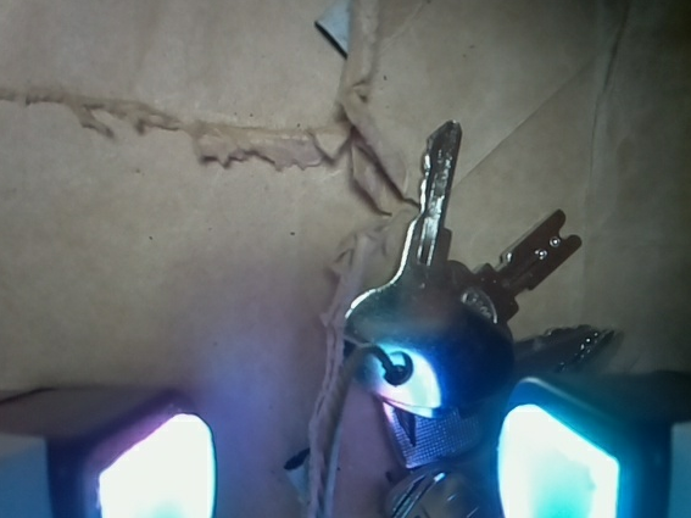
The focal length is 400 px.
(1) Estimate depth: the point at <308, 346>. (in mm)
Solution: Approximately 71mm.
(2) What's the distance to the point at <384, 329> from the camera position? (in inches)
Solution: Approximately 2.8in.
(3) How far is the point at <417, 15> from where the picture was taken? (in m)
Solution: I'd say 0.071m.
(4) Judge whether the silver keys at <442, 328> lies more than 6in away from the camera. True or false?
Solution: false
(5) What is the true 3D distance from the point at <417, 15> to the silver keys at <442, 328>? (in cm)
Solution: Looks like 5.7cm.
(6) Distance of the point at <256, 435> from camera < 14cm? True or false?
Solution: true
